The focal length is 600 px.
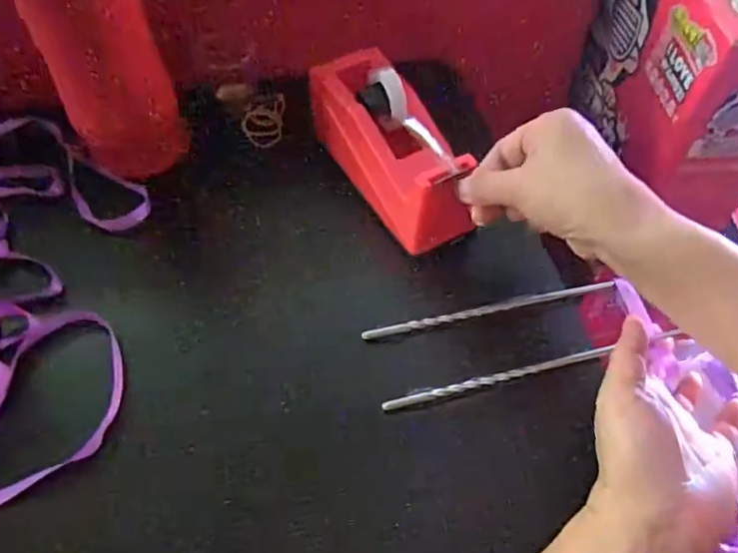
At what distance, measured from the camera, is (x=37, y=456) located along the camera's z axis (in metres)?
0.388

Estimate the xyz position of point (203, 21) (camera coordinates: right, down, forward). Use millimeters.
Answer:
(-134, -208, 500)

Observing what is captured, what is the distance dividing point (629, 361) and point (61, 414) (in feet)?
1.160

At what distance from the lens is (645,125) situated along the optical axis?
0.522 meters

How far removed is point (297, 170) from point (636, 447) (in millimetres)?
361

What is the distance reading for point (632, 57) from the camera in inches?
21.02

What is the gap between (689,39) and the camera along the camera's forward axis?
1.449 ft

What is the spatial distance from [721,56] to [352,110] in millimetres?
265

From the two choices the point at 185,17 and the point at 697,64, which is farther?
the point at 185,17

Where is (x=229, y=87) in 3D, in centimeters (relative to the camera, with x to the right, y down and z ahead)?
(-11.6, -15.8, 51.2)

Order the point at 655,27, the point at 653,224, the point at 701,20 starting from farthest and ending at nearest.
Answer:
the point at 655,27 → the point at 701,20 → the point at 653,224

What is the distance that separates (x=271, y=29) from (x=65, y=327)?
0.980 ft

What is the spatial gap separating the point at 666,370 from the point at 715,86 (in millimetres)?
222

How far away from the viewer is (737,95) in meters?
0.431

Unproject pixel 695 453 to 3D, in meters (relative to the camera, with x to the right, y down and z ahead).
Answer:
(0.176, 0.095, 0.311)

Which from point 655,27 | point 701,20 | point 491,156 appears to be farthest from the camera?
point 655,27

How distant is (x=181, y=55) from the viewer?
49.3cm

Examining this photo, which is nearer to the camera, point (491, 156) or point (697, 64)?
point (491, 156)

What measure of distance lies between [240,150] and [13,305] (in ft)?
0.688

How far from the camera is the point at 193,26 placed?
49.6 centimetres

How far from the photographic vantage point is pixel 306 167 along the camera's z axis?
0.536 meters

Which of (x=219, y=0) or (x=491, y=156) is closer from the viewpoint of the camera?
(x=491, y=156)

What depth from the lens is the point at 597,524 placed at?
10.83 inches
